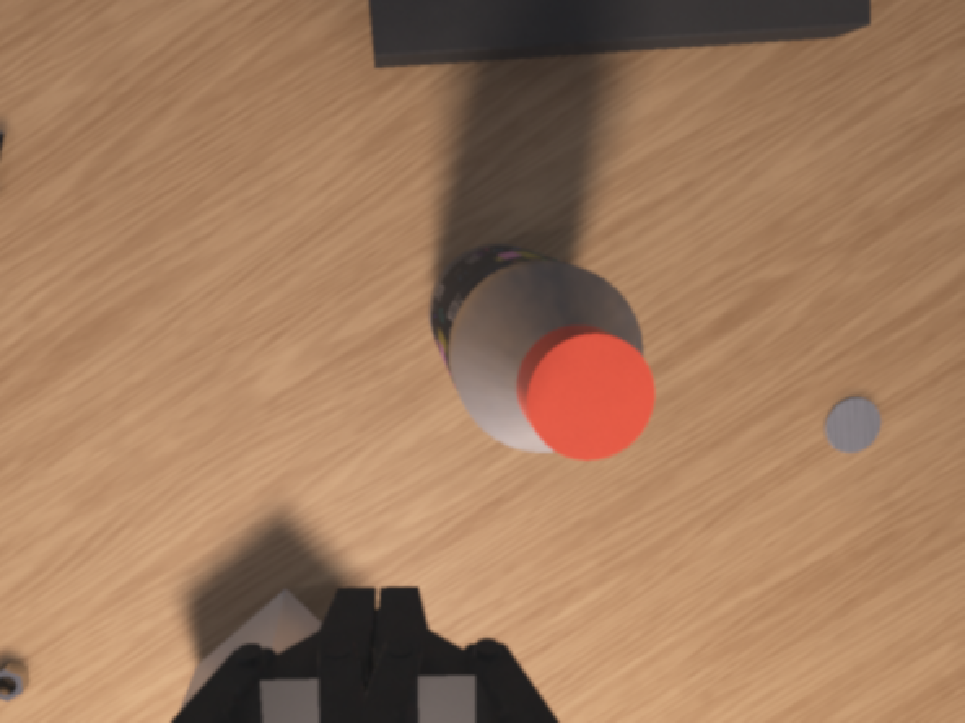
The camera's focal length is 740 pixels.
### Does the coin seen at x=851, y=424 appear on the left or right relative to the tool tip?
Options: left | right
right

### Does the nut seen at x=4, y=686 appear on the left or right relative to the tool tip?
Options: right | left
left

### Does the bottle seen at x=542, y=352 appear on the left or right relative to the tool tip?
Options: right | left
right

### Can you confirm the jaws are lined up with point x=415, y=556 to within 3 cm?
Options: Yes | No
No

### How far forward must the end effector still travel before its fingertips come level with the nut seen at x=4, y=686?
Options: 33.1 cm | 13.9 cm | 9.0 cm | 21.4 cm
13.9 cm

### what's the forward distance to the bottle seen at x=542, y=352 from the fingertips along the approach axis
2.6 cm

